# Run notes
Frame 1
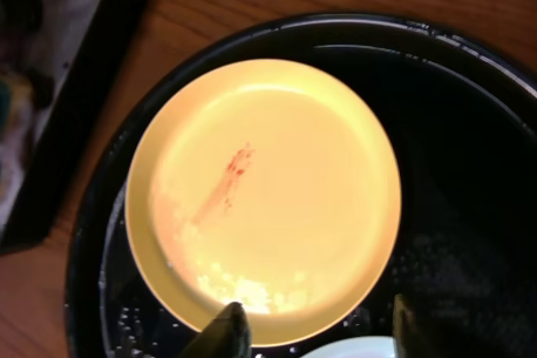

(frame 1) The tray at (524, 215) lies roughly 18.3 cm from the fingertips.
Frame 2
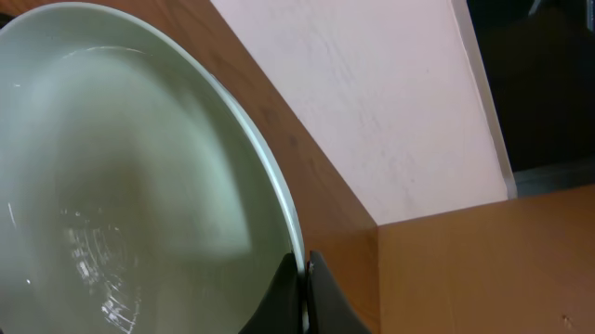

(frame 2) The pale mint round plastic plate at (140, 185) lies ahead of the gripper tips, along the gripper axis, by 4.3 cm.
